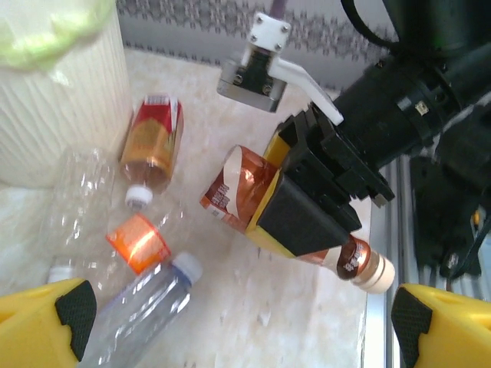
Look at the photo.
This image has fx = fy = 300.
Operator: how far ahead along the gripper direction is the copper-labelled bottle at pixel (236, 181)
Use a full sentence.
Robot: The along-axis distance from the fingertips to the copper-labelled bottle at pixel (236, 181) works out to 12.5 cm.
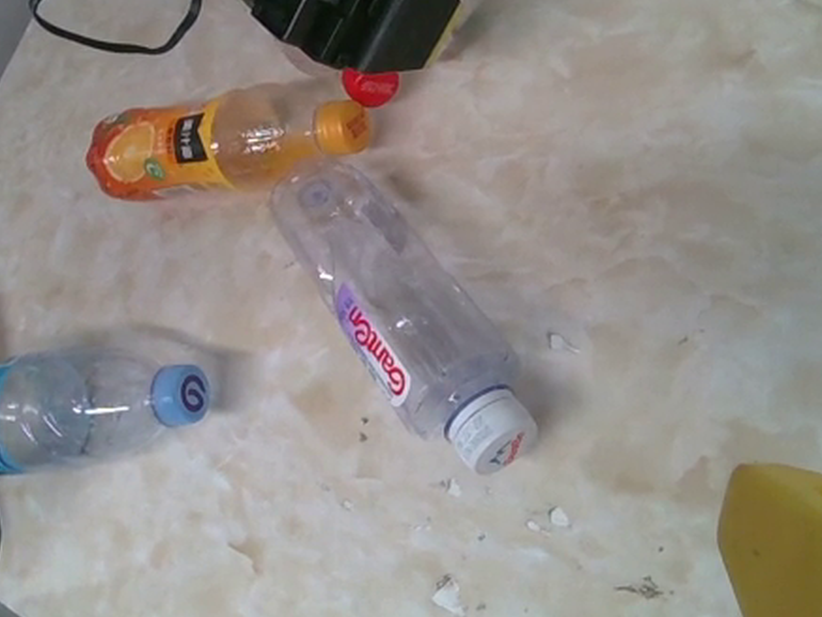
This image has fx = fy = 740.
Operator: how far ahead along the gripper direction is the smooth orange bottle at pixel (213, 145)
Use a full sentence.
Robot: The along-axis distance from the fingertips to the smooth orange bottle at pixel (213, 145) works out to 33.6 cm.
